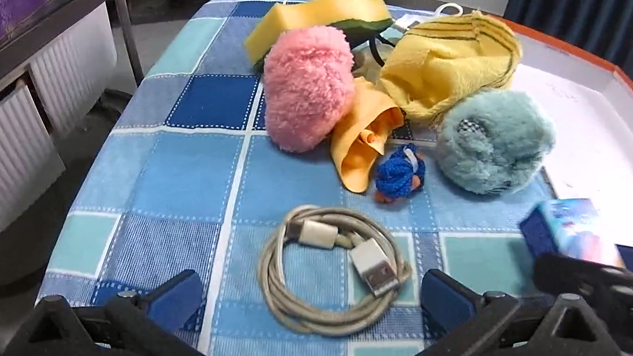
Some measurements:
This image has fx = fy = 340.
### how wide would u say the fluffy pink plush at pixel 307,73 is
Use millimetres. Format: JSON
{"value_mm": 49}

